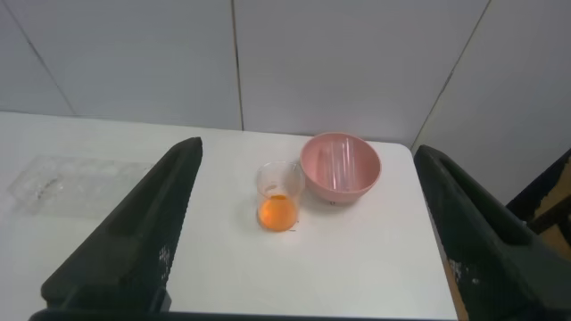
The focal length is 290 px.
- Find the depth of the point at 199,98.
- 24.2 in.
- Could you work out the distance between the point at 557,106 and the point at 152,199?
- 30.7 in.
- Say the depth of the point at 505,271.
- 2.8 in.
- nearer the camera? the point at 557,106 or the point at 152,199
- The point at 152,199.
- Between the point at 199,98 and the point at 223,283, how far is it?
- 14.8 in.
